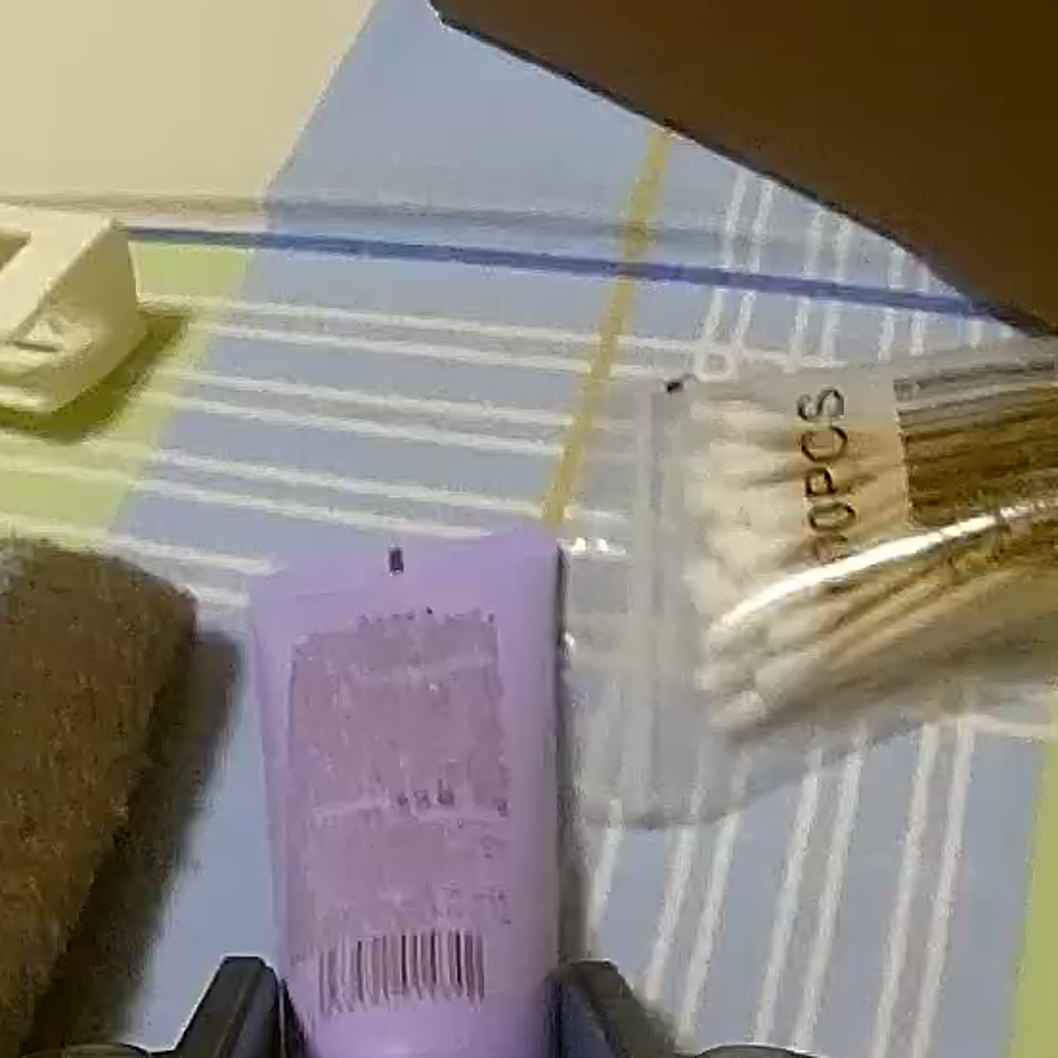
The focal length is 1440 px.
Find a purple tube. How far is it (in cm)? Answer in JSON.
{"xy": [402, 670], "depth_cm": 17.2}
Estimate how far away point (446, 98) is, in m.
0.265
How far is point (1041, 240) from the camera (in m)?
0.193
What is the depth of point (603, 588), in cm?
20.3
